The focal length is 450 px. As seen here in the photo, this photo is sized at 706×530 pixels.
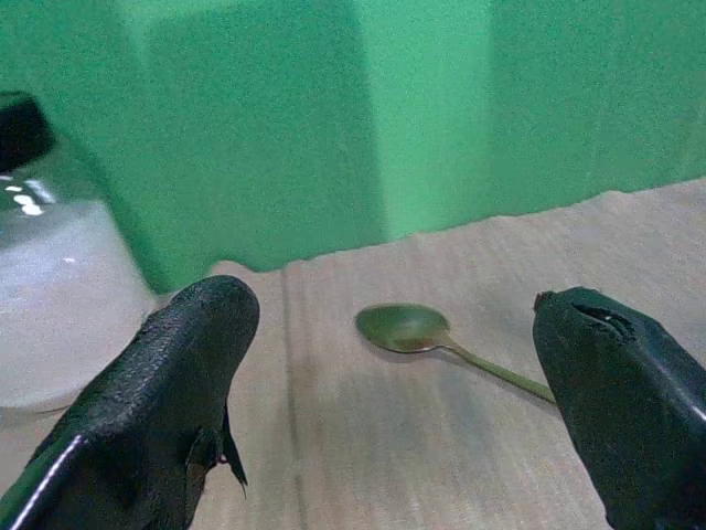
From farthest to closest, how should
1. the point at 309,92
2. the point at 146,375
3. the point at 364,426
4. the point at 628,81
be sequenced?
the point at 628,81, the point at 309,92, the point at 364,426, the point at 146,375

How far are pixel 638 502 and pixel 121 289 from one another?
28.1 cm

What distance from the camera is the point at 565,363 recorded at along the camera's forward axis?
0.09 meters

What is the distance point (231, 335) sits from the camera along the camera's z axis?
8.7 cm

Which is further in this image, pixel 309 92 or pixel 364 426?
pixel 309 92

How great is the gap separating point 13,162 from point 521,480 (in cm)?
27.4

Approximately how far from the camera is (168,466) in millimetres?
65

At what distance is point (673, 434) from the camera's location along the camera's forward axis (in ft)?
0.20

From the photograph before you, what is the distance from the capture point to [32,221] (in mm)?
223

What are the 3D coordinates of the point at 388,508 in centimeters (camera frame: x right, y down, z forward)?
(1.4, 10.2, 18.6)

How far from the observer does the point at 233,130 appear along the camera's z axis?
0.27m

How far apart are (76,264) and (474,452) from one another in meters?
0.23

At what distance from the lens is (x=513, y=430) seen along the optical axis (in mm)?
206

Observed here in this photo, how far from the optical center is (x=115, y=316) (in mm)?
266

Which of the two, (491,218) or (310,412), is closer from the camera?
(310,412)

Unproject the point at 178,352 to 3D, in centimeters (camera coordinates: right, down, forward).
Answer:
(-2.7, 1.3, 6.8)

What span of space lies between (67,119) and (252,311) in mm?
224

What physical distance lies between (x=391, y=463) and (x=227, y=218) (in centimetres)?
18.7

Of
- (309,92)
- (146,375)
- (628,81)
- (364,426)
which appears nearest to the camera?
(146,375)

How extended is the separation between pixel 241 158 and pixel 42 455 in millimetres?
247

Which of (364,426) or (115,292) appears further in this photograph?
(115,292)

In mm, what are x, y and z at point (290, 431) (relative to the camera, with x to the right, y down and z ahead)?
(-33, 83, 223)

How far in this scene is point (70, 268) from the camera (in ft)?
0.78
